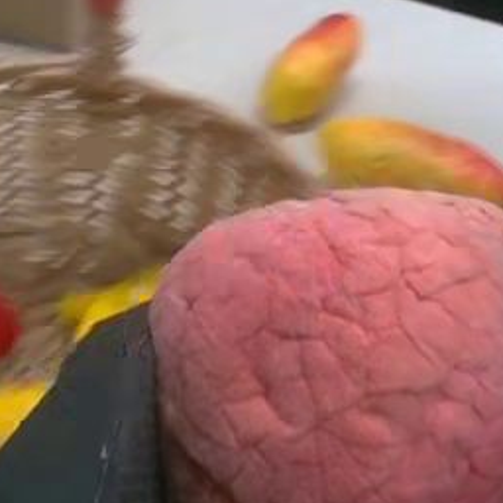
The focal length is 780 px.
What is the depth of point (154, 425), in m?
0.077
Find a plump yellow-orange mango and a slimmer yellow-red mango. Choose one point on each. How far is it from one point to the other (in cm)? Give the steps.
Plump yellow-orange mango: pixel (372, 154), depth ≈ 43.4 cm
Slimmer yellow-red mango: pixel (307, 75), depth ≈ 51.5 cm
Gap across the image ≈ 7.1 cm
Depth gap = 51.5 - 43.4 = 8.1 cm
Total distance = sqrt(gap across the image^2 + depth gap^2) = sqrt(7.1^2 + 8.1^2) = 10.8 cm
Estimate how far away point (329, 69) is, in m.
0.531
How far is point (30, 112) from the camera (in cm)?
30.1
